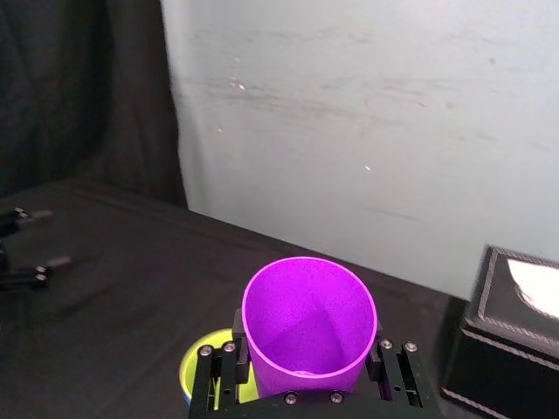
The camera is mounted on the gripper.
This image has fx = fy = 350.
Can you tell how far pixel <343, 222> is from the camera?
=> Estimated at 31.1 inches.
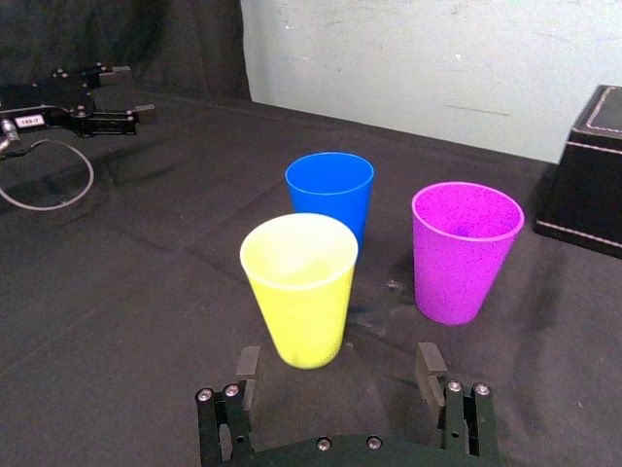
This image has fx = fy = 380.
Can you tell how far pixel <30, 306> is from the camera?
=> Estimated at 11.7 inches.
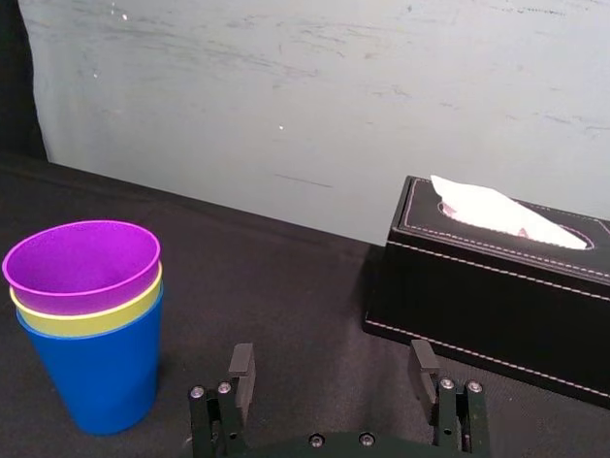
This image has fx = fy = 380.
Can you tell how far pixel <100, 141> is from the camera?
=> Estimated at 32.6 inches.
